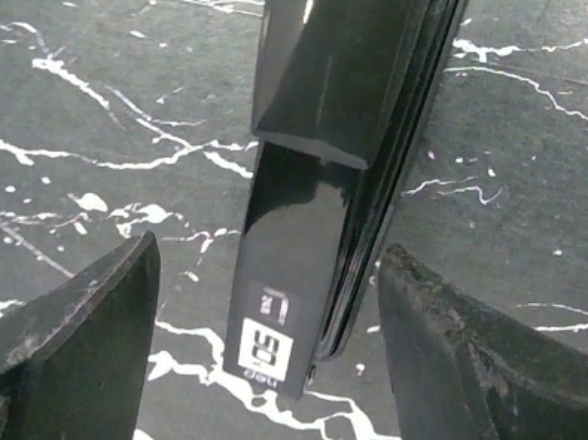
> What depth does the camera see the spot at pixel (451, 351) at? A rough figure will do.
9 centimeters.
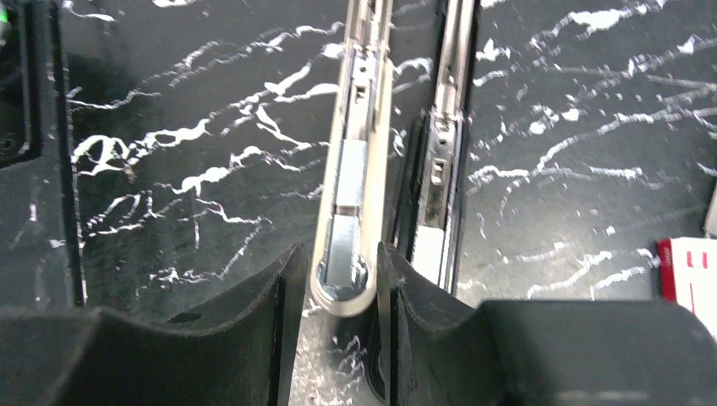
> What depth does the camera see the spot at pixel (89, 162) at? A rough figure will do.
23 centimeters.
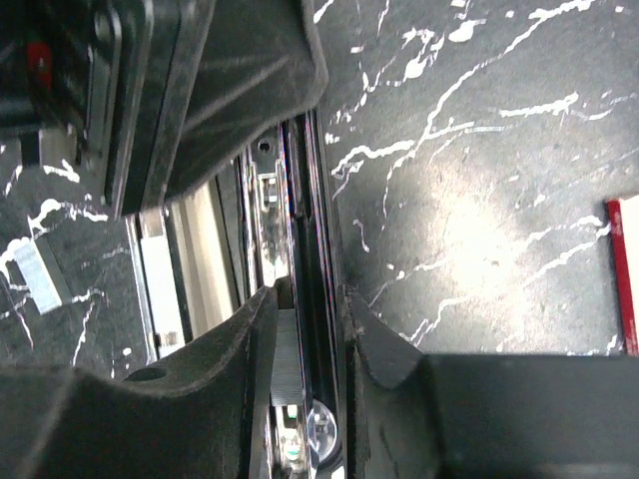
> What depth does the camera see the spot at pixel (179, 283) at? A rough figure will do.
16 centimeters.
